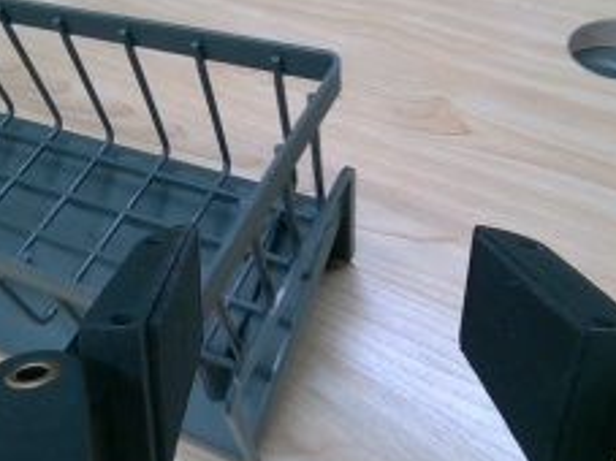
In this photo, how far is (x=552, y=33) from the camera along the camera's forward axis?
329mm

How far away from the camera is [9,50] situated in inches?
14.32

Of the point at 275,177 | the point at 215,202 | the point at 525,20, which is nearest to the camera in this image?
the point at 275,177

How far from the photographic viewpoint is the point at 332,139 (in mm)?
292

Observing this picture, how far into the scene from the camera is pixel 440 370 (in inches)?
8.48

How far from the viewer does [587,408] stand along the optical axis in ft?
0.247

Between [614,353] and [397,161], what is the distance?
0.700 ft

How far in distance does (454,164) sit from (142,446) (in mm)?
230

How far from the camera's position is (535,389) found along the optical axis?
8.1 cm

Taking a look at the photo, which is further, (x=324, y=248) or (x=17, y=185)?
(x=17, y=185)

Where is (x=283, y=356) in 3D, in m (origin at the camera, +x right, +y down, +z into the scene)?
(-0.008, 0.043, 0.200)

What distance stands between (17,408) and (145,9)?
360 mm

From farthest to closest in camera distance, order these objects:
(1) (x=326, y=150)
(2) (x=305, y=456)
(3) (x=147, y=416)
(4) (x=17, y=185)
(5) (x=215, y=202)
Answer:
1. (1) (x=326, y=150)
2. (4) (x=17, y=185)
3. (5) (x=215, y=202)
4. (2) (x=305, y=456)
5. (3) (x=147, y=416)

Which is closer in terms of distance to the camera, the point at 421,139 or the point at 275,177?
the point at 275,177

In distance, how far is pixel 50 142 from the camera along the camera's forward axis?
0.259 metres

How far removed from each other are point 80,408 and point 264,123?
253 mm

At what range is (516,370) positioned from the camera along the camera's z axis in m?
0.086

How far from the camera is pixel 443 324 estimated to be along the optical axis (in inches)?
8.93

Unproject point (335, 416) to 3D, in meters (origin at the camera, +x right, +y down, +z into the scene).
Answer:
(0.010, 0.066, 0.208)

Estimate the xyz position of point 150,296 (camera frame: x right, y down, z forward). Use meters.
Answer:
(-0.021, 0.009, 0.078)

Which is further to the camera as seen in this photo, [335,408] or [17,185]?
[17,185]

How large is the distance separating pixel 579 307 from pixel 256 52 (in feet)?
0.449

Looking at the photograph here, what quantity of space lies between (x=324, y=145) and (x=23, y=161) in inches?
5.47
